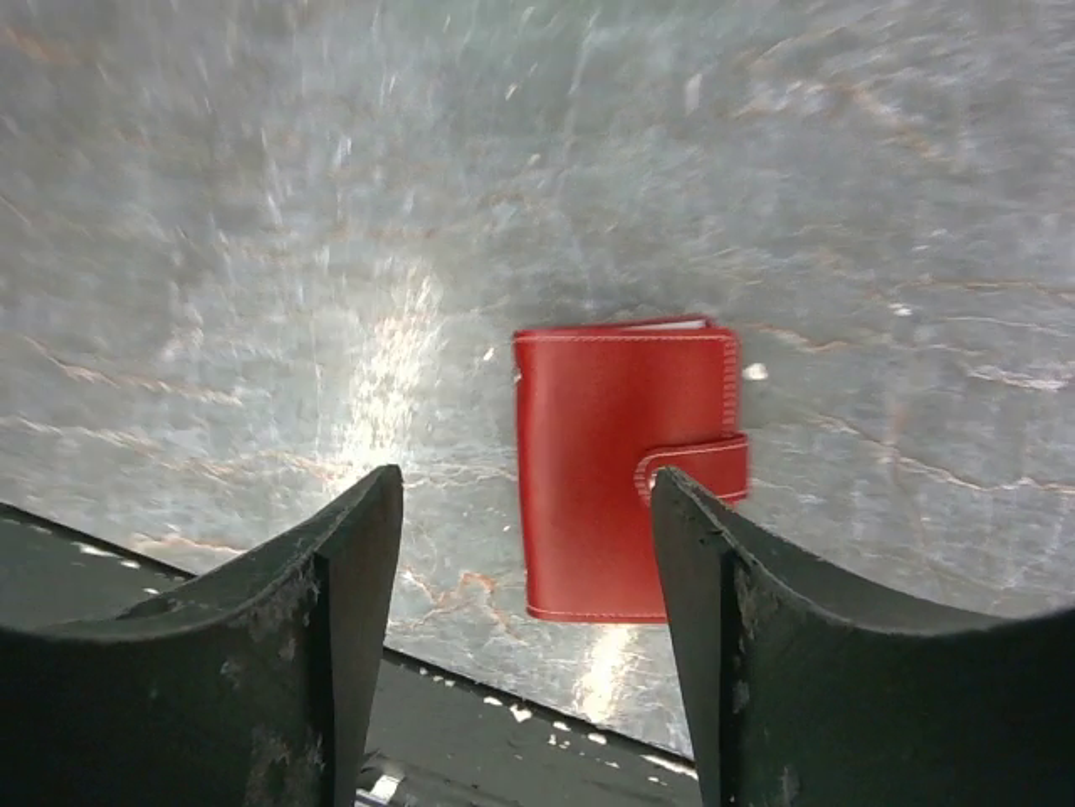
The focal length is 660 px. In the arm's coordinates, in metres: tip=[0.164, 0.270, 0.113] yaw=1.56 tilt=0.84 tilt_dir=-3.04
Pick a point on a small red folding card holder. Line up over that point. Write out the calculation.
Small red folding card holder: at (622, 402)
Spot straight below the gripper: (557, 443)
Error right in the image ≈ 0.023 m
Error up in the image ≈ 0.015 m
Image right, in the arm's axes = (cos(yaw), sin(yaw)) = (cos(1.56), sin(1.56)) = (0.011, 1.000)
Image up, in the arm's axes = (-sin(yaw), cos(yaw)) = (-1.000, 0.011)
Move = error right × image right + error up × image up = 0.023 × (0.011, 1.000) + 0.015 × (-1.000, 0.011) = (-0.015, 0.023) m
New position = tip + move = (0.164, 0.270) + (-0.015, 0.023) = (0.149, 0.293) m
Distance to move = √((-0.015)² + 0.023²) = 0.027 m
Lined up before the move (within 0.02 m)? 0.027 ≥ 0.02, so no
